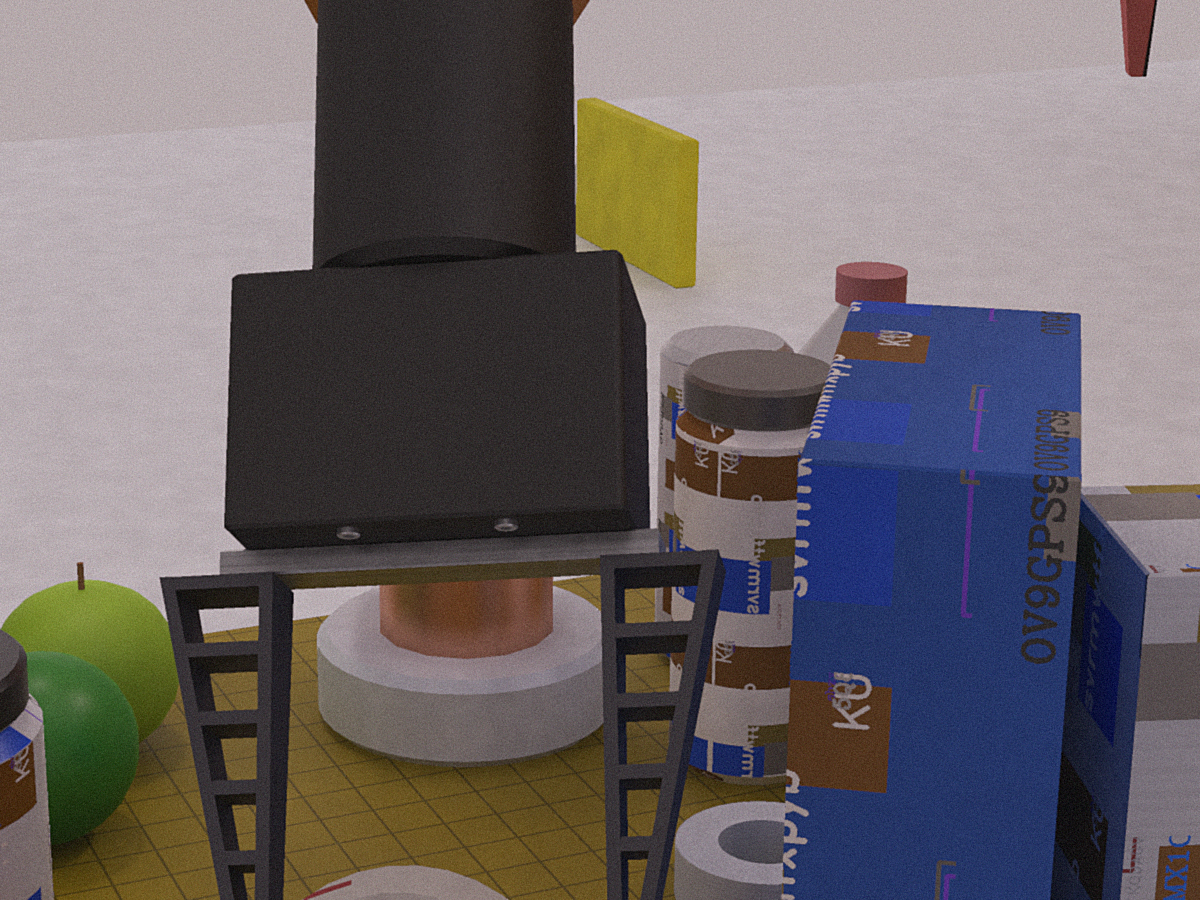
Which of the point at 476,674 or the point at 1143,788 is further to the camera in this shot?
the point at 476,674

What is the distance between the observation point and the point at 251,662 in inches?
21.88

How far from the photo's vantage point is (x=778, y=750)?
3.040 feet

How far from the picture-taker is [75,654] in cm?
91.6

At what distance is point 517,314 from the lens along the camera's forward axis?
547 millimetres

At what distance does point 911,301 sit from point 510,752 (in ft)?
10.82

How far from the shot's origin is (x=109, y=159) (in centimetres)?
516.3

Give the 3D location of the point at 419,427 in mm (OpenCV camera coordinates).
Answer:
(-38, -5, 542)

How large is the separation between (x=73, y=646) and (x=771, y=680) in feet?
0.82

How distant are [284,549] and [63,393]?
3.16 m

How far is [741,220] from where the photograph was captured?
4719mm

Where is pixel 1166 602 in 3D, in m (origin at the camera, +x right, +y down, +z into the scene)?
(0.148, 0.040, 0.667)

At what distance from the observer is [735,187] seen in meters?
4.99

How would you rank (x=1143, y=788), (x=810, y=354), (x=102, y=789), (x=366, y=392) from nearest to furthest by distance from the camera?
(x=366, y=392), (x=1143, y=788), (x=102, y=789), (x=810, y=354)

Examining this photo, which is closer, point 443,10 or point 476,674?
point 443,10

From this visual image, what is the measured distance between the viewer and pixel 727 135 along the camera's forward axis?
5483 millimetres

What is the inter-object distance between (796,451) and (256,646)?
37.4cm
